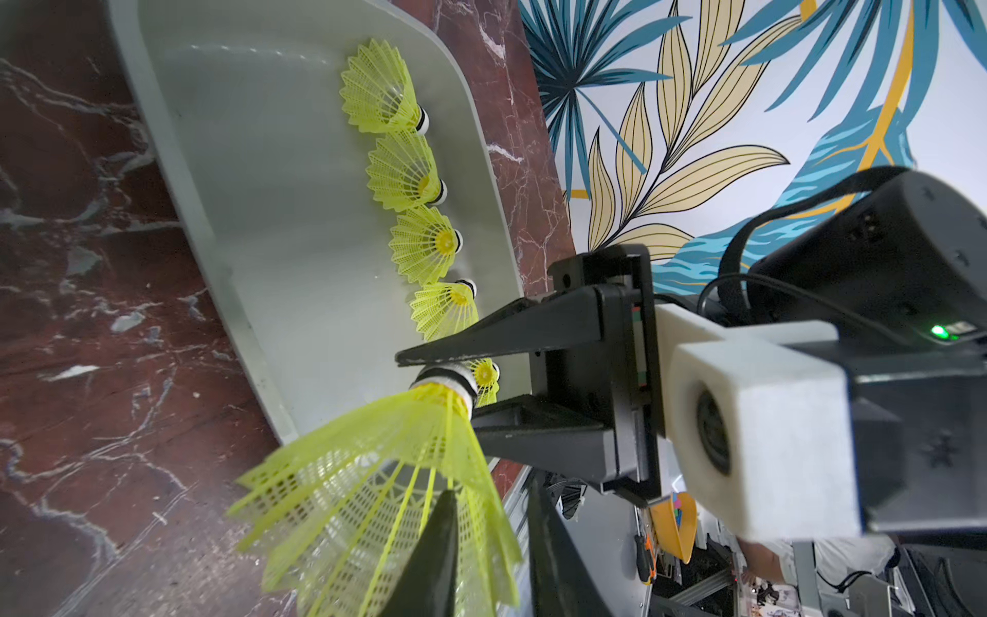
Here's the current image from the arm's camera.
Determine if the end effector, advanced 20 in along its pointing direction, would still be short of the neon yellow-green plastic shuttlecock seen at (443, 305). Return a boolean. false
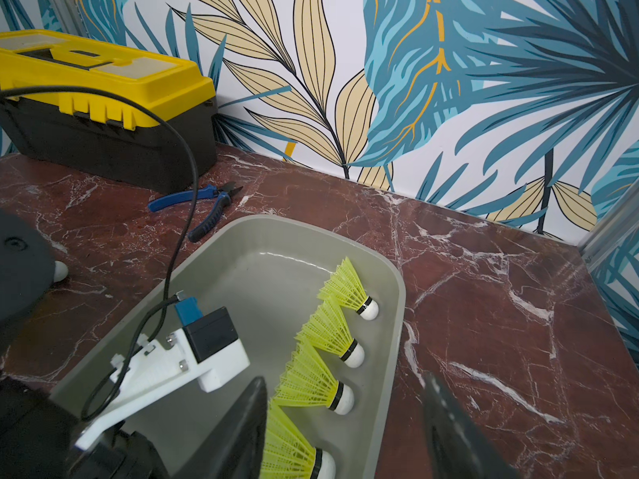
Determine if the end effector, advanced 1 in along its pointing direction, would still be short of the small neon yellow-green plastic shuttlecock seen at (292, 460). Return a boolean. true
